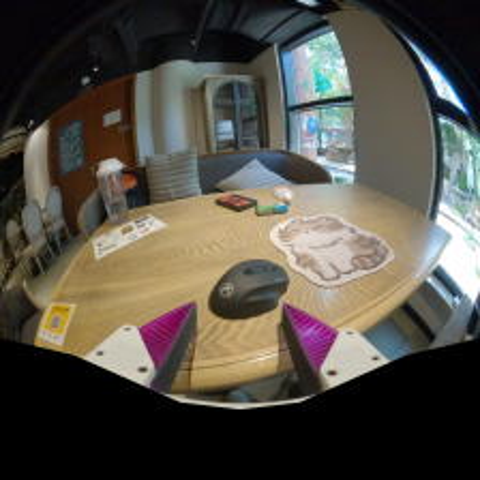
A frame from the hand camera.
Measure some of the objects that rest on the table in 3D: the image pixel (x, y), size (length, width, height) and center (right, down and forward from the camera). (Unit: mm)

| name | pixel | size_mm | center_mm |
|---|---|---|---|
| black computer mouse | [251, 288] | [102, 64, 38] | [15, 66, 238] |

